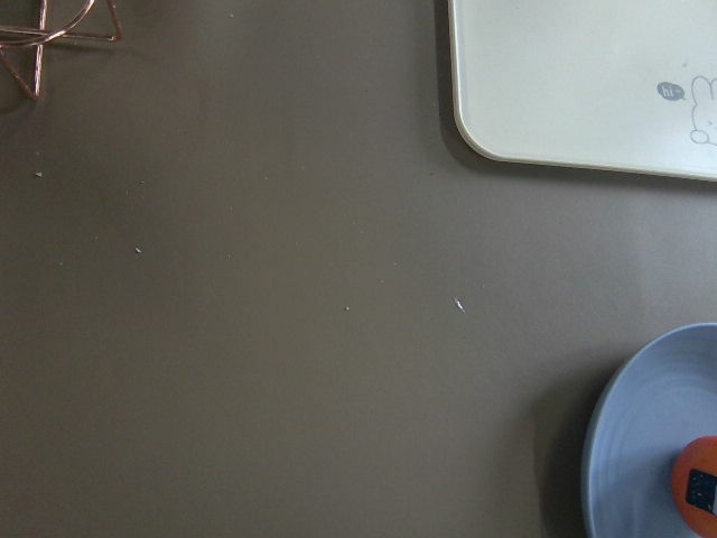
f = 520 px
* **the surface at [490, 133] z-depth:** 37.3 cm
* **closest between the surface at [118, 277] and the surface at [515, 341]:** The surface at [118, 277]
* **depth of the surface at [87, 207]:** 29.7 cm
